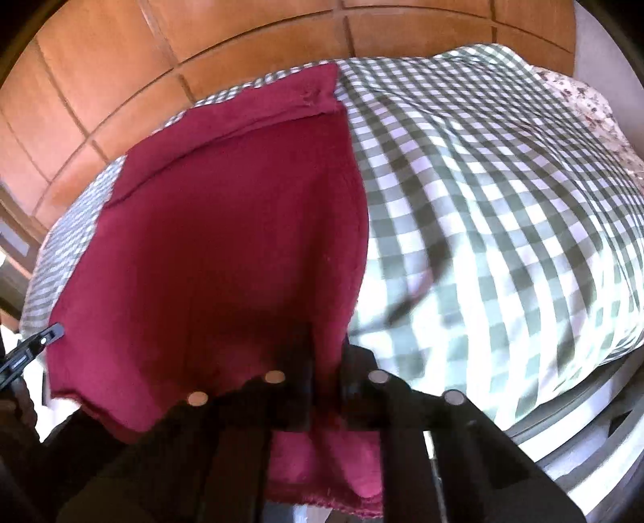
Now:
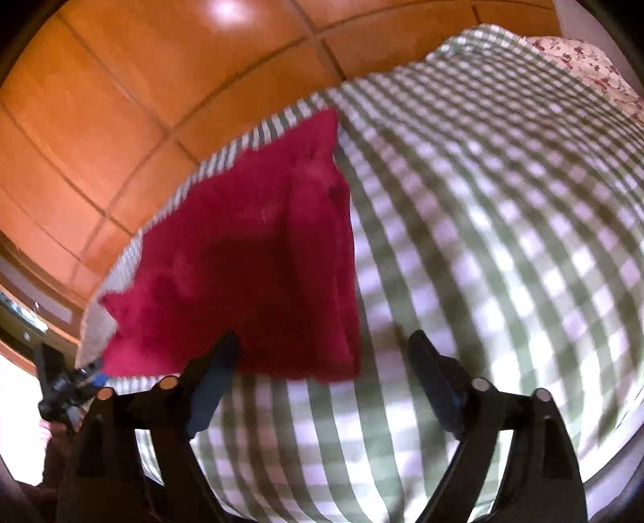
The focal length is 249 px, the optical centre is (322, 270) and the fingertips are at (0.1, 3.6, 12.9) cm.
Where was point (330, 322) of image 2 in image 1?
[324, 211]
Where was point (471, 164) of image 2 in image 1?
[451, 133]
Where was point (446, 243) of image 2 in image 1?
[420, 171]
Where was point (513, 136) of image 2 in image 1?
[492, 127]
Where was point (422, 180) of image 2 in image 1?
[407, 132]
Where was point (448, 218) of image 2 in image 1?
[425, 157]
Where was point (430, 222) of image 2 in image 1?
[409, 157]
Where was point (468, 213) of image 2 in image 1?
[442, 157]
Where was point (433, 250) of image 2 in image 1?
[410, 175]
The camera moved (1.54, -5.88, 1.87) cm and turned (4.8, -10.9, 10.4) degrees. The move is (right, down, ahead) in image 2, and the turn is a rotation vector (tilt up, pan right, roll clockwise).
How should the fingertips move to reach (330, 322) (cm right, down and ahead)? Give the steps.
In image 1: (324, 211)
Lens distortion: small
Corrected for the turn = (324, 211) rotated by (-4.8, 10.9, -10.4) degrees = (362, 228)
Disparity in y = 228 - 322 = -94 px
Pixels from centre = 228 - 270 = -42 px
Depth = (focal length * move down - pixels from centre * move ahead) / disparity = (249 * (-5.88) - (-42) * 1.87) / (-94) = (-1464.12 - (-78.54)) / (-94) = -1385.58 / (-94) = 14.7 cm
Right of the camera = (x - centre x) * depth / focal length = (330 - 322) * 14.7 / 249 = 0.5 cm
Down from the camera = (y - centre y) * depth / focal length = (322 - 270) * 14.7 / 249 = 3.1 cm
From the fingertips = (right, down, depth) - fingertips = (0.5, 3.1, 14.7) - (0.1, 3.6, 12.9) = (0.4, -0.5, 1.8) cm
Between the fingers? no
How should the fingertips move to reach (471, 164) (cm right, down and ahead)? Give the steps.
In image 1: (451, 133)
Lens distortion: too large to triangulate
Depth ≈ 16.7 cm
Right of the camera ≈ 12.5 cm
Down from the camera ≈ -8.9 cm
From the fingertips = (right, down, depth) - fingertips = (12.5, -8.9, 16.7) - (0.1, 3.6, 12.9) = (12.4, -12.5, 3.8) cm
Between the fingers? no
